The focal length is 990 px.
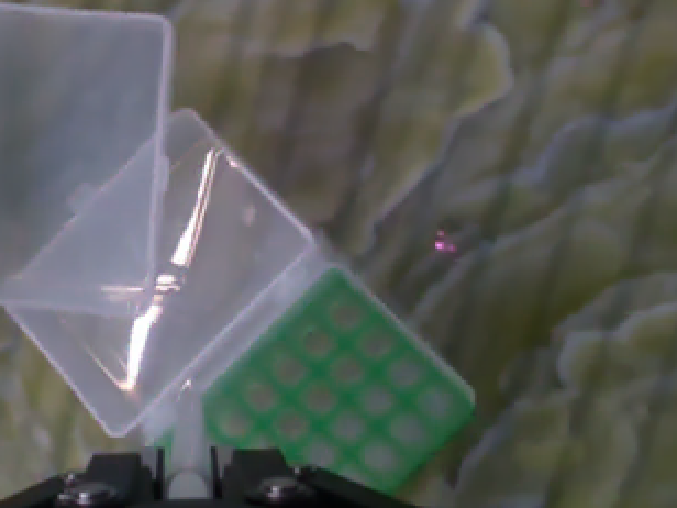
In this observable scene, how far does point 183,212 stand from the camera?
0.526 m

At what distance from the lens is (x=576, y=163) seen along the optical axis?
0.562m

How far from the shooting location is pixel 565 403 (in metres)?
0.594

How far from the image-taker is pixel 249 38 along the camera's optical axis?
522mm

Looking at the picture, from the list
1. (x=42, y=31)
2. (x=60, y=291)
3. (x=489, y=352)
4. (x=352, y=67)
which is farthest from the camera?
(x=489, y=352)

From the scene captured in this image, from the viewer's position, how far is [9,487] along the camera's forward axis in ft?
1.849

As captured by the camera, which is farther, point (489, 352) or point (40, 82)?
point (489, 352)

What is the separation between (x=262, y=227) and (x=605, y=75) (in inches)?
7.89

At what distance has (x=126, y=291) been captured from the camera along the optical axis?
457 millimetres

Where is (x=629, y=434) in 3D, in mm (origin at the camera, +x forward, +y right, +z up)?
(603, 163, -101)

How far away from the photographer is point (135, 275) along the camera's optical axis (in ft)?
1.502

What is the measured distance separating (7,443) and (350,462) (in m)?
0.229

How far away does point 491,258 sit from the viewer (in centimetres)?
56.8

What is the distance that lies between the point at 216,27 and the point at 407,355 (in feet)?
0.679

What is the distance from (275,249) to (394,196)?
2.82 inches

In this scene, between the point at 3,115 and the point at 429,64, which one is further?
the point at 429,64

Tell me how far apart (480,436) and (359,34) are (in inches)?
9.42

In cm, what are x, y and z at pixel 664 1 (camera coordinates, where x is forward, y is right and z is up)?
(54.7, 17.1, 13.4)

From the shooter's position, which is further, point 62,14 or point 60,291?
point 60,291

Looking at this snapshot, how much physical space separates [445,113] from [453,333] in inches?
4.88

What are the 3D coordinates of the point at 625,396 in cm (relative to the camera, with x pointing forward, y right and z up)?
(59.8, 16.0, -8.0)

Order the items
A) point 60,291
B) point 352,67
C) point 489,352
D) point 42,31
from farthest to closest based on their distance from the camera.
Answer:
1. point 489,352
2. point 352,67
3. point 60,291
4. point 42,31

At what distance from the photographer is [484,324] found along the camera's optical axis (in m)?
0.577
